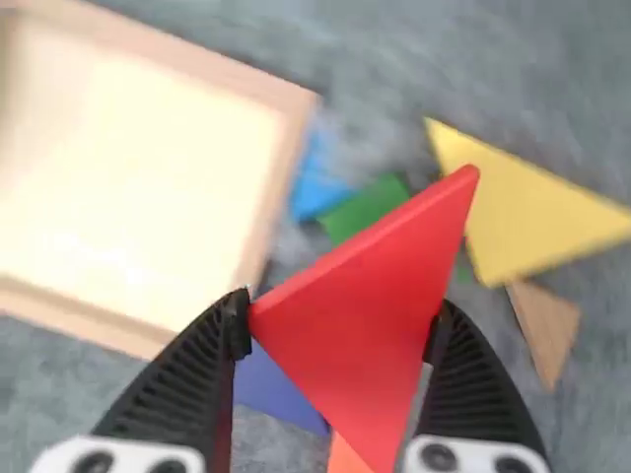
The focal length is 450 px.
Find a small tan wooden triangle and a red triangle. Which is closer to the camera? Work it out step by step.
Small tan wooden triangle: pixel (548, 319), depth ≈ 19.2 cm
Red triangle: pixel (345, 325), depth ≈ 12.5 cm
Compare the depths: 12.5 < 19.2
Answer: red triangle
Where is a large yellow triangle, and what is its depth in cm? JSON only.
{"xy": [533, 221], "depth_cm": 18.5}
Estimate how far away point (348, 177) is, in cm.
17.8
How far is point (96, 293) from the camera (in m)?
0.183
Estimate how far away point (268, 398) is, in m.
0.190
